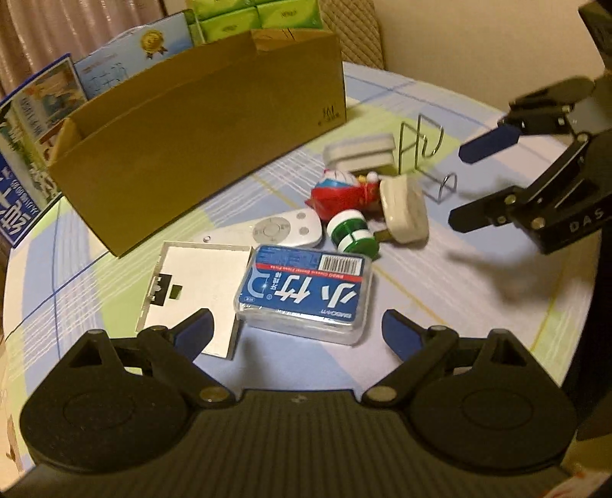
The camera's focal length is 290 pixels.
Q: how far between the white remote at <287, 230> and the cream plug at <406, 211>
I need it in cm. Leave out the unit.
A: 9.5
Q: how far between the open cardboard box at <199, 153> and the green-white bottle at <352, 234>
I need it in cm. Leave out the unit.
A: 16.8
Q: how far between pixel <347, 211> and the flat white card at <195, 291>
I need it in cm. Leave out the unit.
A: 13.2
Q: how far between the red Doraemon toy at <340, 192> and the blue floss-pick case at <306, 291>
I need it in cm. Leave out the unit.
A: 8.5
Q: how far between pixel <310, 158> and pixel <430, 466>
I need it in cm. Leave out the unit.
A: 31.8
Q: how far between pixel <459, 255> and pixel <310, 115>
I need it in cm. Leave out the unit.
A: 22.7
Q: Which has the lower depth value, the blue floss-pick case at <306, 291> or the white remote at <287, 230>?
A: blue floss-pick case
